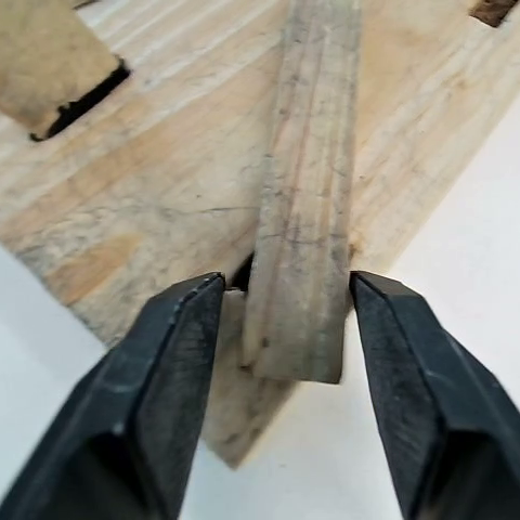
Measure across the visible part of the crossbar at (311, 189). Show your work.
Actual size ≈ 2.8 cm
Edge pixels: (264, 185), (350, 193)
Size in pixels = √((350 − 264)² + (193 − 185)²) = 86 px
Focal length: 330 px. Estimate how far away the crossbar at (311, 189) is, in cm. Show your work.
Depth = focal length × actual size ÷ size in pixels = 330 × 2.8 ÷ 86 = 10.7 cm
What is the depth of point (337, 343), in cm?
9.2
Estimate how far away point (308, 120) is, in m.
0.114
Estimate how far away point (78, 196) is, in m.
0.116
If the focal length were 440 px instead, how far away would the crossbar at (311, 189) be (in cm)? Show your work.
Depth = focal length × actual size ÷ size in pixels = 440 × 2.8 ÷ 86 = 14.3 cm
